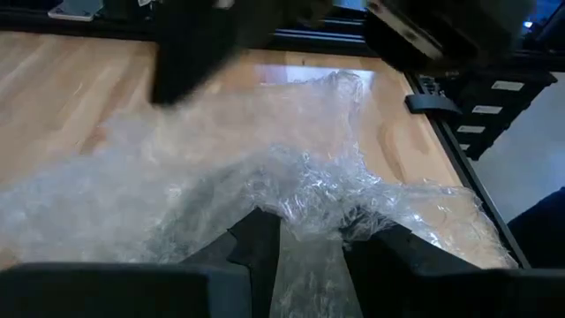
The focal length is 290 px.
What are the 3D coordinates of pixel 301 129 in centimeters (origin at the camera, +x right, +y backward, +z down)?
(1.6, -28.1, -3.1)

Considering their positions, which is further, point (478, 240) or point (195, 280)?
point (478, 240)

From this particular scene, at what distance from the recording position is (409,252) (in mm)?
63

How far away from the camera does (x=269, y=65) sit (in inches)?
13.67

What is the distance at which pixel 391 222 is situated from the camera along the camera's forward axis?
0.259ft

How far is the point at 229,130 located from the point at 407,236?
0.221 meters

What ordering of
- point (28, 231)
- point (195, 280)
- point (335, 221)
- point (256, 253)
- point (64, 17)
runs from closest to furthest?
point (195, 280)
point (256, 253)
point (335, 221)
point (28, 231)
point (64, 17)

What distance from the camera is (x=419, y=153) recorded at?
10.67 inches

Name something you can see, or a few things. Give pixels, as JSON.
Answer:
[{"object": "bubble wrap", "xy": [318, 199]}]

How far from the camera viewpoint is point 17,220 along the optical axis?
0.618 ft

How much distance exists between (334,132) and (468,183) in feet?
0.420

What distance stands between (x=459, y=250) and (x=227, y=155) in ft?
0.644

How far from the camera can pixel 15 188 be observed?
0.203 metres

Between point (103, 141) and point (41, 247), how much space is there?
0.094 m

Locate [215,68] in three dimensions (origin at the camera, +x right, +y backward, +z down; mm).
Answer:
(-25, -102, -33)

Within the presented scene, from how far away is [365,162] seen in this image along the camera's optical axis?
0.256 metres

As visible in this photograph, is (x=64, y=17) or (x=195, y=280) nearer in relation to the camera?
(x=195, y=280)

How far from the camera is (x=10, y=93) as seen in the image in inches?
10.44
